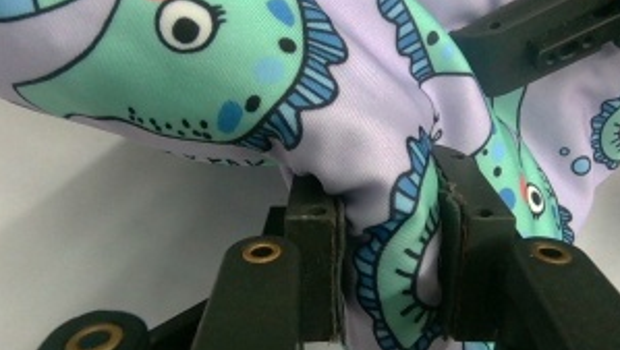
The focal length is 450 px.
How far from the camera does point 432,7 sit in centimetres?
12.0

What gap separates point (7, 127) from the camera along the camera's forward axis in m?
0.189

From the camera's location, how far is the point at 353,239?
0.079 m

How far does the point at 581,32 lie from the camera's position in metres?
0.114

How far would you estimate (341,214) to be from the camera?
0.077 meters

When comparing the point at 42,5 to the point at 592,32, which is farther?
the point at 592,32

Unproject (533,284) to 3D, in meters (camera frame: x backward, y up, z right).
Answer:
(-0.058, -0.015, 0.030)

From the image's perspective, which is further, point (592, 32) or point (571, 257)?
point (592, 32)

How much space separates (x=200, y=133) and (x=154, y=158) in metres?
0.130

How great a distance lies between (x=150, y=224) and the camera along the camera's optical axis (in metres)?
0.183

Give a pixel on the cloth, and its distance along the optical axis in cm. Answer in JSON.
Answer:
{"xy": [365, 75], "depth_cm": 7.7}

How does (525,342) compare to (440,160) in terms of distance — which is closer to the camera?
(525,342)

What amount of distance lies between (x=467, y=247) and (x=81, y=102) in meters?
0.065

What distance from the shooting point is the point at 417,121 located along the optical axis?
0.081 m

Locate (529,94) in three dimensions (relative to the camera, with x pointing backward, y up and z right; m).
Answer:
(-0.133, 0.025, 0.067)

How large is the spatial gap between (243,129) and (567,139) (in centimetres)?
11.0

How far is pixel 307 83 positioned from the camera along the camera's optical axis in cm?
7.2

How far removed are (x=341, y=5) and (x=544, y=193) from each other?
0.244ft
